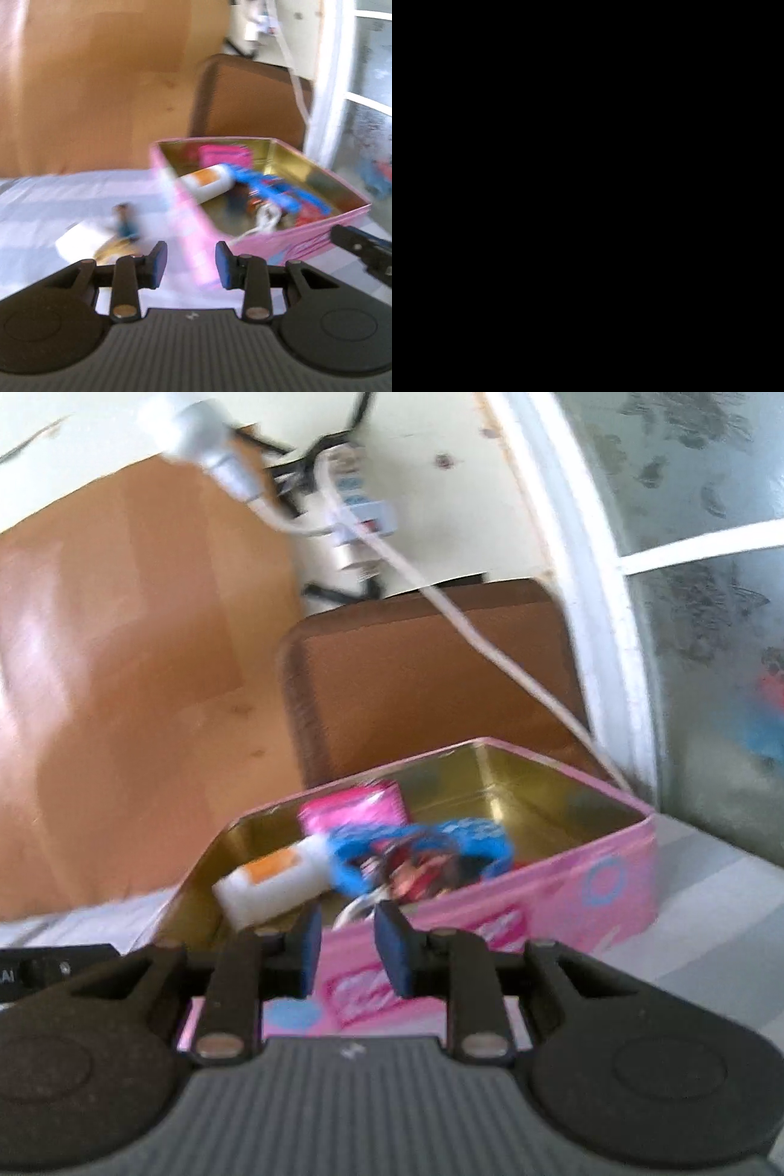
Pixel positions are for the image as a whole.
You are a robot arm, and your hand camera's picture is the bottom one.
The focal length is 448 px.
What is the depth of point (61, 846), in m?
0.528
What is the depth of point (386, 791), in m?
0.415
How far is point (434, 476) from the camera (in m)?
0.448
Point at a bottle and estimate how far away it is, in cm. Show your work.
Pixel: (275, 881)
Edge pixels: (222, 910), (333, 854)
Span in pixels = √((333 - 222)² + (910 - 854)²) = 124 px
Real span ≈ 10.5 cm
Depth = focal length × real span / span in pixels = 448 × 10.5 / 124 = 37.9 cm
